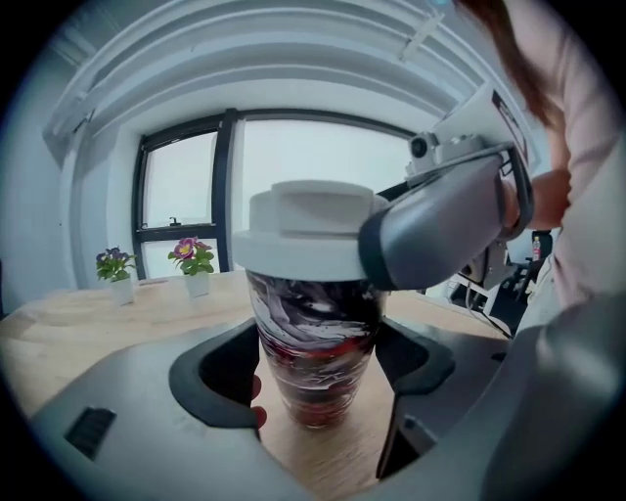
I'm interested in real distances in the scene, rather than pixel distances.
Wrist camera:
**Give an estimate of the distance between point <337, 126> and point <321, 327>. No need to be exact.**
1312 millimeters.

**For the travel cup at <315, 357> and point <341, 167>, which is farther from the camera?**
Point <341, 167>.

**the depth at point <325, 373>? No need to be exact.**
78 millimeters.

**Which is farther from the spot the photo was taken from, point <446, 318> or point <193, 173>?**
Point <193, 173>.

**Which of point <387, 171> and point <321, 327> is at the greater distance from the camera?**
Point <387, 171>.

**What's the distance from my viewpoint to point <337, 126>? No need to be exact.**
932 millimeters.

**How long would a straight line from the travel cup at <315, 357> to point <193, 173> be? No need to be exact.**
1347 millimeters.

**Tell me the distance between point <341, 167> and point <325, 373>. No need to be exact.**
1152 millimeters.

